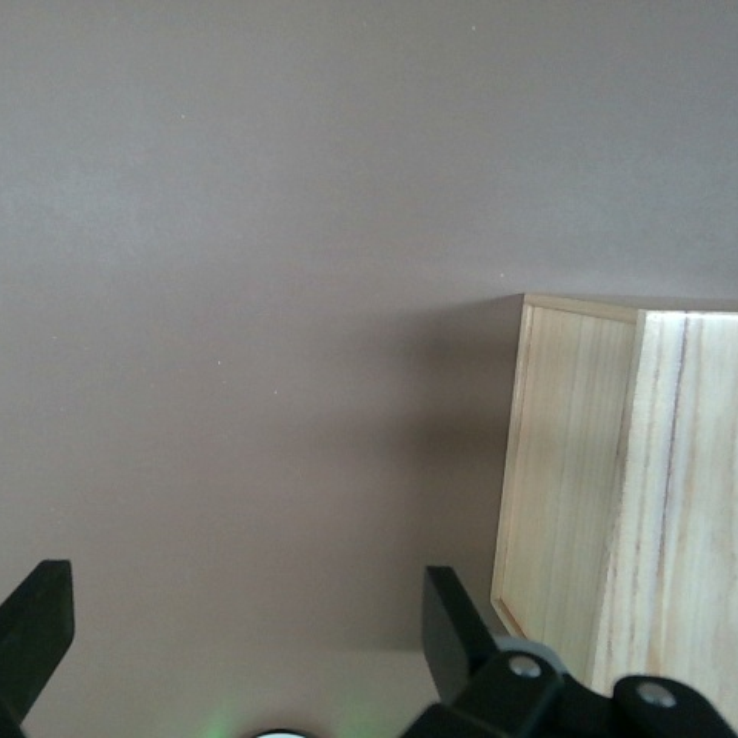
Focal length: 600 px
whats the distance gripper tips -> the box @ x=649, y=508
Use centimeters. Use a full sentence.
Answer: The separation between the fingertips and the box @ x=649, y=508 measures 37.9 cm.
